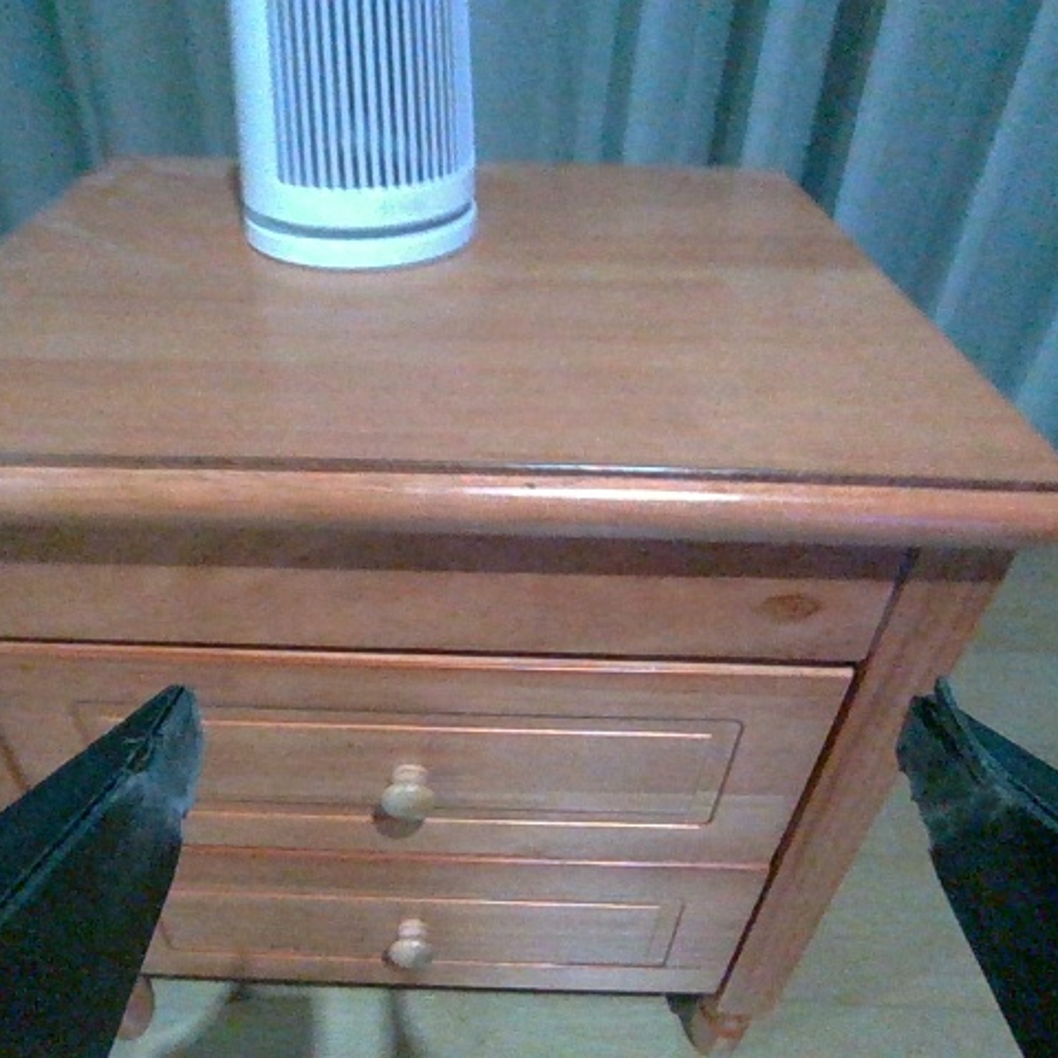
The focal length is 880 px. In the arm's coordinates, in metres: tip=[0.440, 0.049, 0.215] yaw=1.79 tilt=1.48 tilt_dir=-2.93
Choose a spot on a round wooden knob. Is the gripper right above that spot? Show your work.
Round wooden knob: pixel (406, 790)
Where the gripper would land: (509, 1042)
Error right in the picture: about -0.030 m
Error up in the picture: about 0.188 m
Picture right, in the arm's axes = (cos(yaw), sin(yaw)) = (cos(1.79), sin(1.79)) = (-0.217, 0.976)
Picture up, in the arm's axes = (-sin(yaw), cos(yaw)) = (-0.976, -0.217)
Move = error right * picture right + error up * picture up = -0.030 * (-0.217, 0.976) + 0.188 * (-0.976, -0.217) = (-0.177, -0.070) m
Goal = tip + move = (0.440, 0.049) + (-0.177, -0.070) = (0.263, -0.021) m
Distance to move = sqrt((-0.177)^2 + (-0.070)^2) = 0.190 m
Lined up (within 0.02 m)? 0.190 >= 0.02, so no
